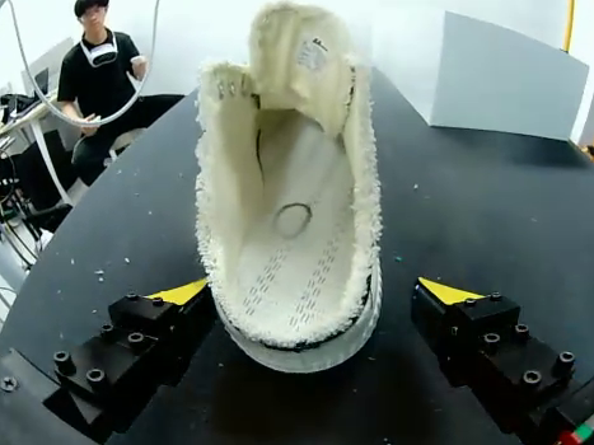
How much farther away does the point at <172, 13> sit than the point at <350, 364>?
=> 885 mm.
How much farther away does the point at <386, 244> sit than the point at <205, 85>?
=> 48 mm.
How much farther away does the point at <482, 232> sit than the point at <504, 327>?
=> 95 mm.
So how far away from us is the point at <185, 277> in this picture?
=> 149 mm.
